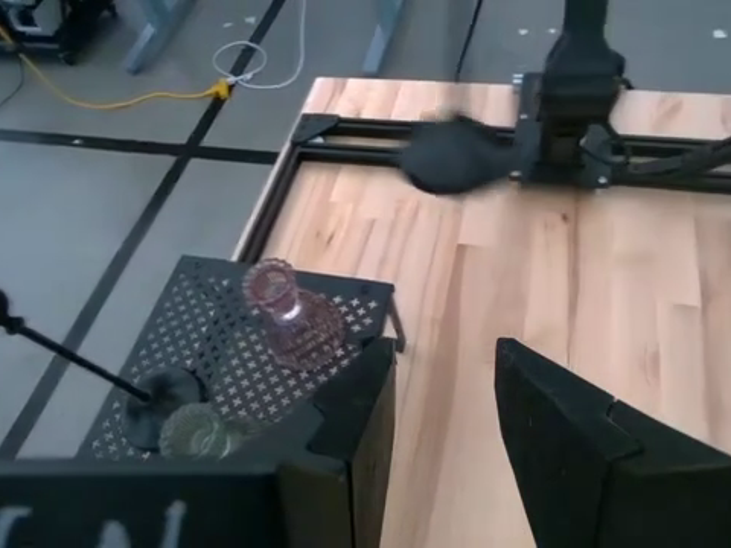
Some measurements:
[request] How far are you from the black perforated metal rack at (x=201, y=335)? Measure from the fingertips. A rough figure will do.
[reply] 380 millimetres
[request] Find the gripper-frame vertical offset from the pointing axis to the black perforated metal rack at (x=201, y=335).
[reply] down: 142 millimetres
